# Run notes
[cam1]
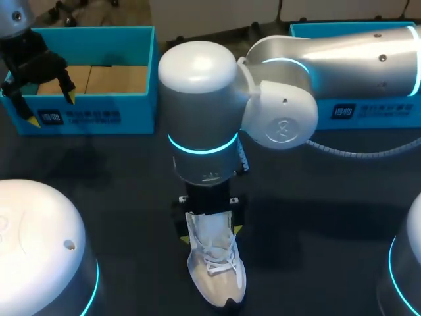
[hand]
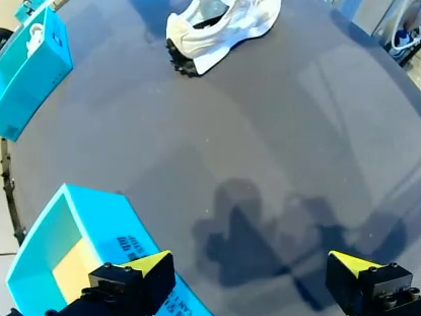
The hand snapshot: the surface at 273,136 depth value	0.332 m
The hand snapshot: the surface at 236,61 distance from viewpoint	0.380 m
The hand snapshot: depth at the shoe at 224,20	0.310 m
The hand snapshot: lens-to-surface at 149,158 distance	0.358 m
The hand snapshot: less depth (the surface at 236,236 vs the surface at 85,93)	the surface at 236,236
